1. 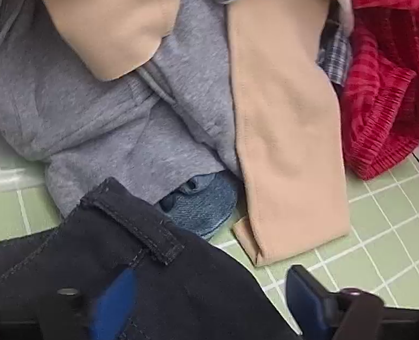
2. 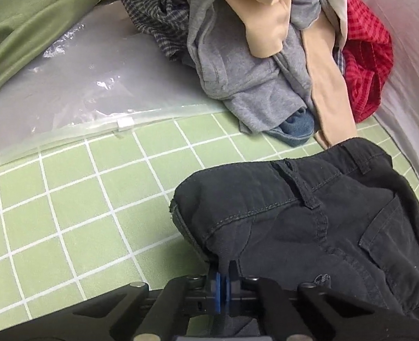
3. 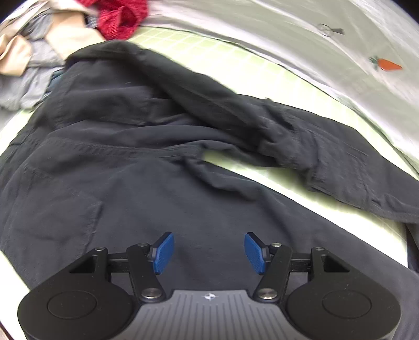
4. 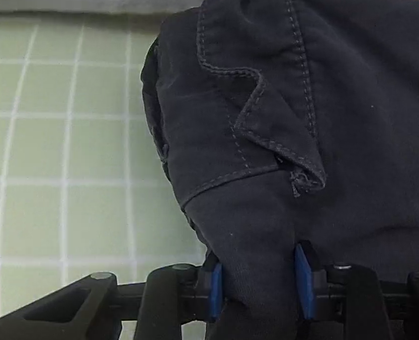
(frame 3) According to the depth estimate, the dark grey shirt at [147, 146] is 19.7 cm from the camera.
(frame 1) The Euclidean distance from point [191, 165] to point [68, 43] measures 10.2 cm.
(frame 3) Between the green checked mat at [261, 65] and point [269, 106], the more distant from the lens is the green checked mat at [261, 65].
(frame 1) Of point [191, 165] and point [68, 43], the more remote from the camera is point [191, 165].
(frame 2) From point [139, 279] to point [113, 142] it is 12.0 cm.
